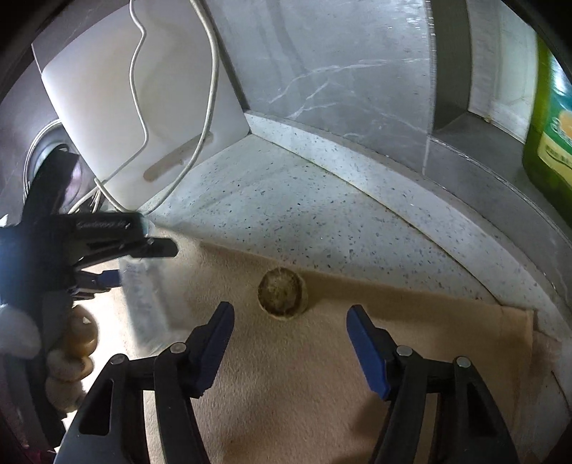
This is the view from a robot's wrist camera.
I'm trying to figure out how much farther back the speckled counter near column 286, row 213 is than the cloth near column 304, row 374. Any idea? 10.6 cm
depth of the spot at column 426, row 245 16.7 cm
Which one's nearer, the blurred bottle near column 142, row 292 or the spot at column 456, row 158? the spot at column 456, row 158
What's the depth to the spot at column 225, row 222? 24.4 cm
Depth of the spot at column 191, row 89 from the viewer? 26.2 cm
